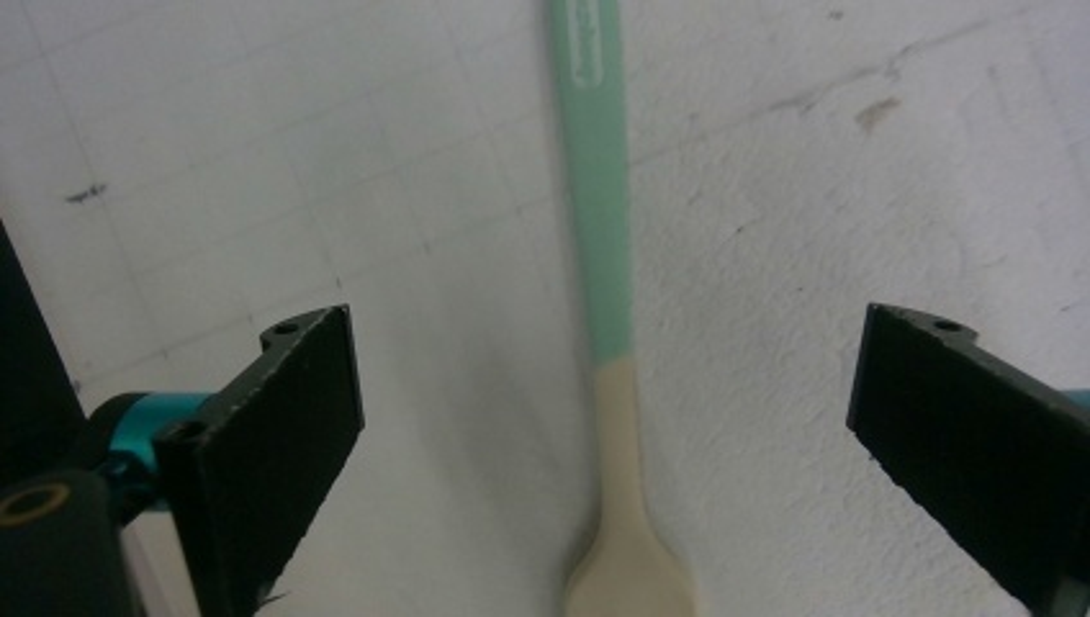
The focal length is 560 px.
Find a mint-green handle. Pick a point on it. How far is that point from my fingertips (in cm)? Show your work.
Where the fingertips would meet: at (589, 340), depth ≈ 11.2 cm
Mint-green handle: at (587, 70), depth ≈ 13.2 cm
Ahead = object depth - fingertip depth = 13.2 - 11.2 = 2.0 cm
Right of the fingertips ≈ 0.1 cm
Down from the fingertips ≈ -6.3 cm
Straight-line distance = sqrt(ahead^2 + right^2 + down^2) = sqrt(2.0^2 + 0.1^2 + (-6.3)^2) = 6.6 cm
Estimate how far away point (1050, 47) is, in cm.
12.9
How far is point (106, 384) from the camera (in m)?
0.139
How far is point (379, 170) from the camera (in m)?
0.135
